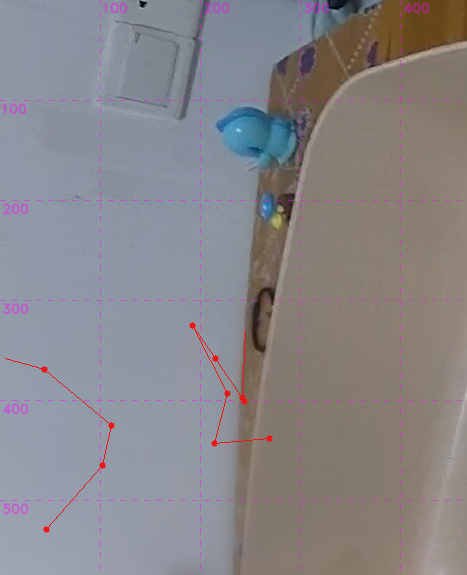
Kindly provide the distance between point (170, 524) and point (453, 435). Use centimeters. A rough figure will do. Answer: Somewhere around 38 cm.
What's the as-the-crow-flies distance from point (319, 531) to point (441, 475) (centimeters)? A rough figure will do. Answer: They're about 8 cm apart.
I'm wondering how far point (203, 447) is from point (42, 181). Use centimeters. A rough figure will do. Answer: Roughly 30 cm.
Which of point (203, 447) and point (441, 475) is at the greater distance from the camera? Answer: Point (203, 447) is the farther one.
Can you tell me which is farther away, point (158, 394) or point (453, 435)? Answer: Point (158, 394), I'd say.
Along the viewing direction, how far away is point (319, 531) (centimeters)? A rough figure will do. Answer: Depth: 29 cm.
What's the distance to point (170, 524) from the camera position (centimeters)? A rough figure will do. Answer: Depth: 58 cm.
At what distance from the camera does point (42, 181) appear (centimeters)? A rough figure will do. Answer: I'd say 53 cm.
